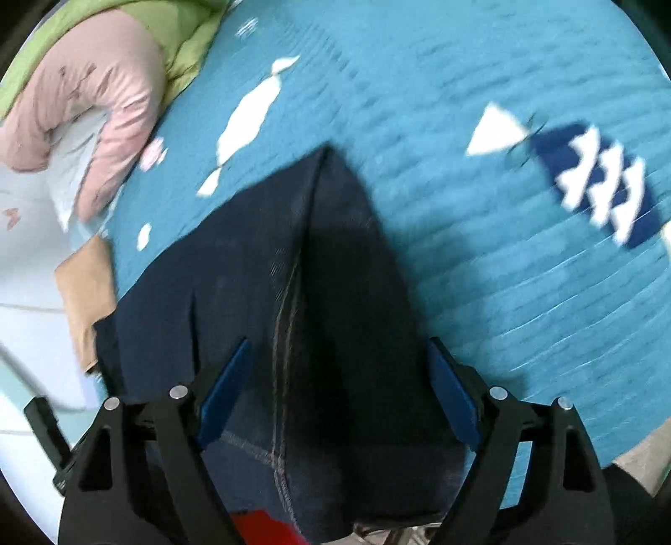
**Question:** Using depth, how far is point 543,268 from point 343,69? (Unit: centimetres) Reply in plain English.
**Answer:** The real-world distance between point 543,268 and point 343,69 is approximately 18.3 cm.

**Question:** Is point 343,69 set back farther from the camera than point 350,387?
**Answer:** yes

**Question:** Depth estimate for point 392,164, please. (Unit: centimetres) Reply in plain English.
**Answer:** The estimated depth of point 392,164 from the camera is 12.7 cm.

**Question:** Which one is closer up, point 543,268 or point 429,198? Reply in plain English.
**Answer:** Of point 429,198 and point 543,268, the one nearer the lens is point 543,268.

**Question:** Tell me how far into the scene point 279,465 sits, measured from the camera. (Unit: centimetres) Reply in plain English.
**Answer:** Relative to the camera, point 279,465 sits at a depth of 11.6 cm.

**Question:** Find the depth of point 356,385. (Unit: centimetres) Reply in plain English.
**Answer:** The depth of point 356,385 is 11.3 cm.

